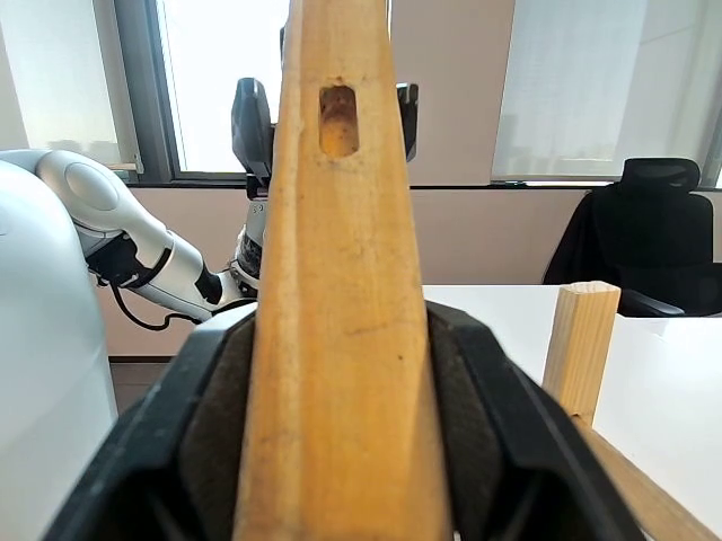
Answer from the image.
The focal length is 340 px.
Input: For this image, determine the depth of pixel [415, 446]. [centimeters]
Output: Close to 6.9 cm.
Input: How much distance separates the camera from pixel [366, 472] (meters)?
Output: 0.066 m from the camera.
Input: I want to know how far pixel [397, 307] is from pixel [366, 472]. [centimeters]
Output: Looks like 3.5 cm.
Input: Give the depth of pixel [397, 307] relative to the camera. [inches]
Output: Roughly 3.2 in.
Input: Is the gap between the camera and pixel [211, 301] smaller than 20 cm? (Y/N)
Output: N
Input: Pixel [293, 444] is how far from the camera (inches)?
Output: Around 2.7 in.
